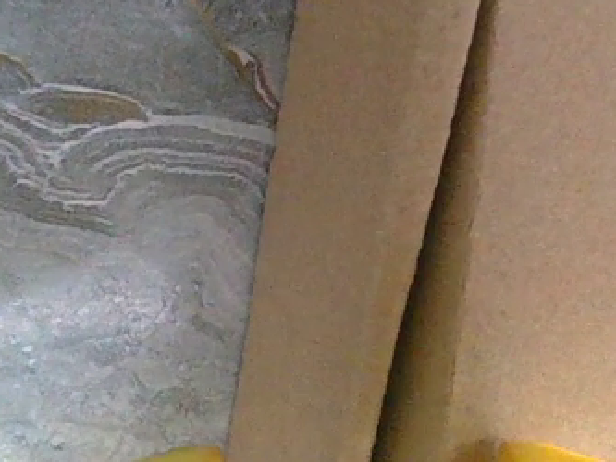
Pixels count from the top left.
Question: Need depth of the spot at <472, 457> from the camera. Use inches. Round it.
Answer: 4

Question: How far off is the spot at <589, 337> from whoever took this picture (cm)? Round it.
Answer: 9

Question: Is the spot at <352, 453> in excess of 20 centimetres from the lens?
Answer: no

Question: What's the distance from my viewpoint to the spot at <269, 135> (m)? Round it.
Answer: 0.12

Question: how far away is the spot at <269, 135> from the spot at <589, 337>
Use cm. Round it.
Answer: 6

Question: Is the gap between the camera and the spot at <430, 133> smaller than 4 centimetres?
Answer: no

